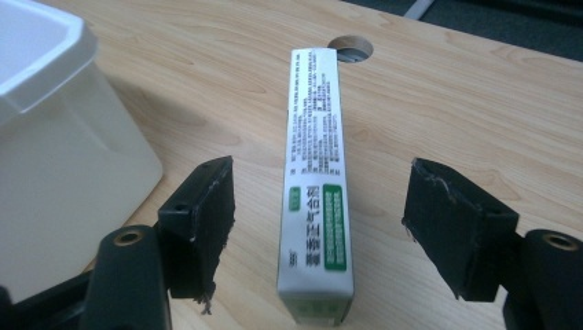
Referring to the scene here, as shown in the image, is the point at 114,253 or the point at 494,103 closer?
the point at 114,253

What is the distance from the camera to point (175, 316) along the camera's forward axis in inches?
7.37

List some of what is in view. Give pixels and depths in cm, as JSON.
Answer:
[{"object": "slim white-green carton", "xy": [315, 179], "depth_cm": 12.7}]

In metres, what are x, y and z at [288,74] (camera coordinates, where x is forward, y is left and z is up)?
(0.309, 0.003, 0.093)

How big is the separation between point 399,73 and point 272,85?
0.128m

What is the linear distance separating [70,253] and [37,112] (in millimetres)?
98

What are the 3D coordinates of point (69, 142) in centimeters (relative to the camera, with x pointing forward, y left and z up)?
(15.7, 11.8, 1.2)

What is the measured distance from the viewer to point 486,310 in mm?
179

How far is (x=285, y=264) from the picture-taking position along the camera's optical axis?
11.0 cm

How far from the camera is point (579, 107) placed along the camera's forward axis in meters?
0.262

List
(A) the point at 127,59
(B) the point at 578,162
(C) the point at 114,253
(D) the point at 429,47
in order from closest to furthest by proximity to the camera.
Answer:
(C) the point at 114,253
(B) the point at 578,162
(D) the point at 429,47
(A) the point at 127,59

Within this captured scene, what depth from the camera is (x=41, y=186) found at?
0.505 feet

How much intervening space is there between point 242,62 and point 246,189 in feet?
0.522

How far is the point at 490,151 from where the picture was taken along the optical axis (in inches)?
9.52

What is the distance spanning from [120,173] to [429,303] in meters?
0.214

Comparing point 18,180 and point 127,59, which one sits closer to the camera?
point 18,180

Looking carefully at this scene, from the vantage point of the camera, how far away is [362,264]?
19.8cm

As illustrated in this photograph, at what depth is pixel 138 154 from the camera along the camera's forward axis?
20.6cm
